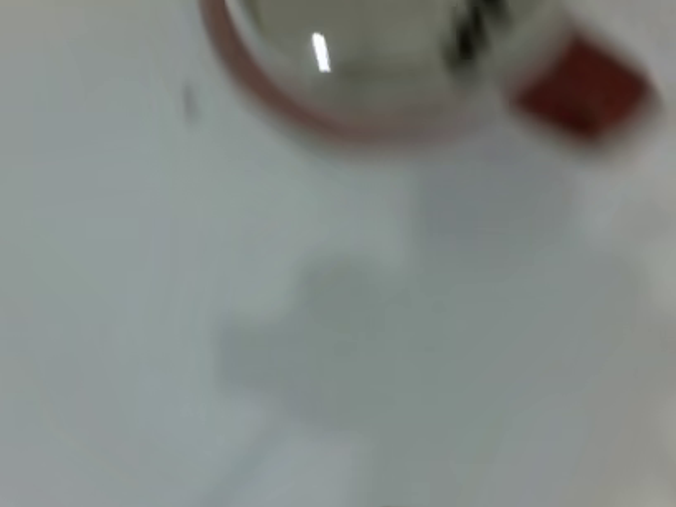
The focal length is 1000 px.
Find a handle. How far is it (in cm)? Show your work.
Position in the image: (592, 94)
Edge pixels: (552, 65), (623, 129)
Apparent size = sqrt((623 - 552)**2 + (129 - 65)**2) = 96 px
Actual size ~ 2.7 cm
Depth = focal length * actual size / apparent size = 1000 * 2.7 / 96 = 28.1 cm
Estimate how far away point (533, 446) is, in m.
0.31
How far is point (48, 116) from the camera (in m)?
0.30
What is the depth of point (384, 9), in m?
0.28
